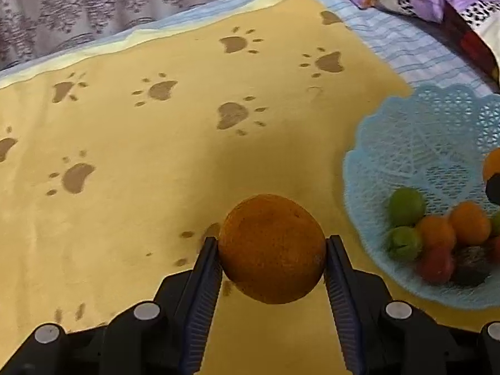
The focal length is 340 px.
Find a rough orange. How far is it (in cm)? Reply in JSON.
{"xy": [272, 248], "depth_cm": 10.2}
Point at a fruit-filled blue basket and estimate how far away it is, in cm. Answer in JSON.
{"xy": [448, 129], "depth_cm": 31.7}
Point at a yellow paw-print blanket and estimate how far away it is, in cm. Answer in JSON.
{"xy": [109, 181], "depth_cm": 32.6}
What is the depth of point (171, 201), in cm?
31.1
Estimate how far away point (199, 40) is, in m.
0.495
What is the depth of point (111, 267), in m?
0.264
